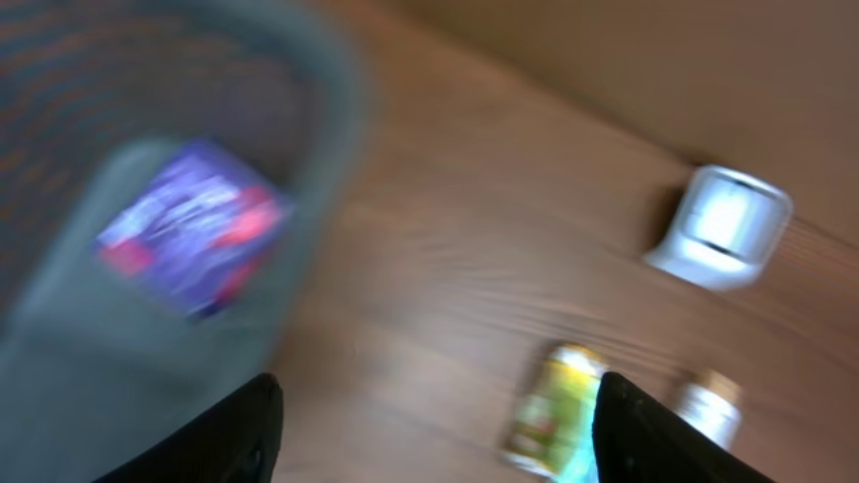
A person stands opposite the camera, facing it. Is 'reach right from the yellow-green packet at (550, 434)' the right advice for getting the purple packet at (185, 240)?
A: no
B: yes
B
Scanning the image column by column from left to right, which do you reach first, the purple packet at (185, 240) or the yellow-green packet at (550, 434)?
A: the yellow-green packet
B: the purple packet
B
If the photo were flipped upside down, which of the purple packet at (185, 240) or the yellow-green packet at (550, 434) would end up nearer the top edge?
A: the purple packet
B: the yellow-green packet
B
